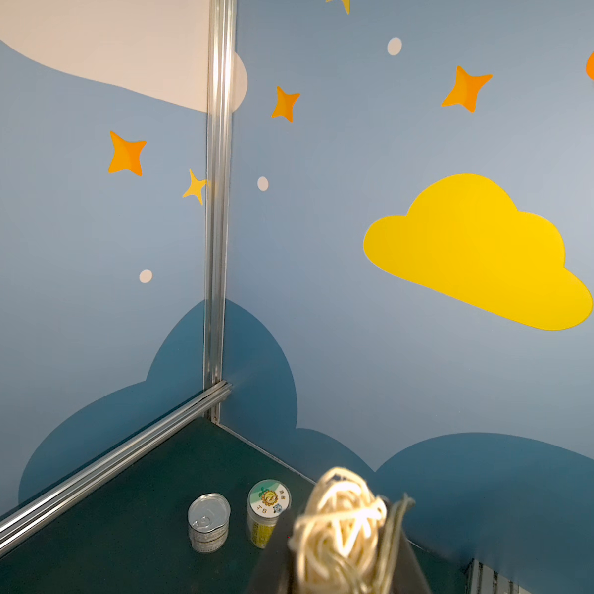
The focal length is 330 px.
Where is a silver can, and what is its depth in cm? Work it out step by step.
Location: (210, 510)
Endpoints: (188, 522), (227, 522)
Span in pixels = 227 − 188 = 39 px
Real span ≈ 6.8 cm
Depth = focal length × real span ÷ span in pixels = 330 × 6.8 ÷ 39 = 57.5 cm
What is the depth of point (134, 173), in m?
0.528
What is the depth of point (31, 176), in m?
0.419
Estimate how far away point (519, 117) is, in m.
0.432
